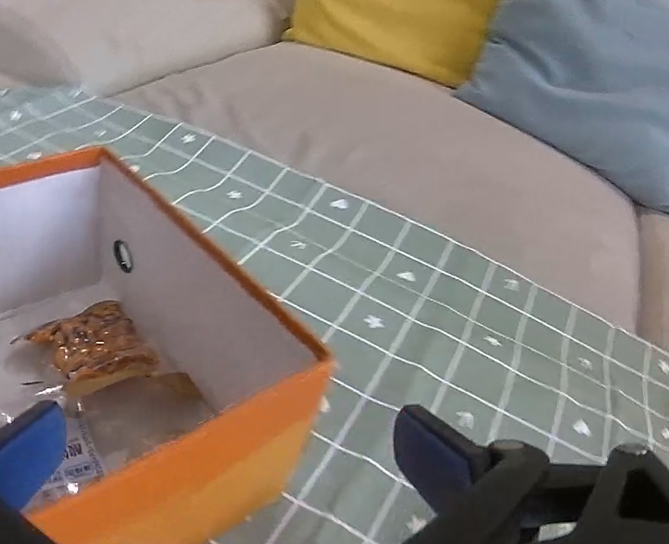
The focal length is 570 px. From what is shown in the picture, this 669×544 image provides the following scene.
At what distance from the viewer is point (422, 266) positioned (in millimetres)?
524

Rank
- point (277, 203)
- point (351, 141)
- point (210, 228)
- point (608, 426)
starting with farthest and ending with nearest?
point (351, 141) → point (277, 203) → point (210, 228) → point (608, 426)

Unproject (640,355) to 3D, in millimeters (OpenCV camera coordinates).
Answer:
(306, 80, 506)

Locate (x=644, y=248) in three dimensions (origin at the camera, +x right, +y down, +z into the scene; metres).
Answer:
(0.427, -0.032, 0.702)

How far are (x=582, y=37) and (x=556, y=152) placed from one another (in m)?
0.190

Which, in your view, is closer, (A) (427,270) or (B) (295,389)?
(B) (295,389)

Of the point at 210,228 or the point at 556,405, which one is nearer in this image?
the point at 556,405

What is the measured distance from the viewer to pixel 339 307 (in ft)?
1.475

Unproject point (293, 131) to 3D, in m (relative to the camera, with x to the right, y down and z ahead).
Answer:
(-0.045, -0.165, 0.665)

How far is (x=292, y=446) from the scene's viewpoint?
26.7cm

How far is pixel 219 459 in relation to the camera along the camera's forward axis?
8.40 inches

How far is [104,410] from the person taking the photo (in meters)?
0.298

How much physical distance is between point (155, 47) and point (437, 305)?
0.593m

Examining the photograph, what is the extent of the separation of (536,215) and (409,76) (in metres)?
0.407

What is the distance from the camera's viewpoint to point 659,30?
2.458 ft

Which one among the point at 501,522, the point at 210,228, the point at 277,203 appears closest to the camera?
the point at 501,522

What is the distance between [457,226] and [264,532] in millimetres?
390

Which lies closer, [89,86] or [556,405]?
[556,405]

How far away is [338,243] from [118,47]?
47.6 centimetres

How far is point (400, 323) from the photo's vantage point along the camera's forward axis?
1.484 ft

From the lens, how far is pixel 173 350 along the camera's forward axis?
1.122 ft

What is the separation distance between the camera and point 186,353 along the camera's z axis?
13.05 inches

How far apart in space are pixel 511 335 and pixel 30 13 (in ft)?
2.486
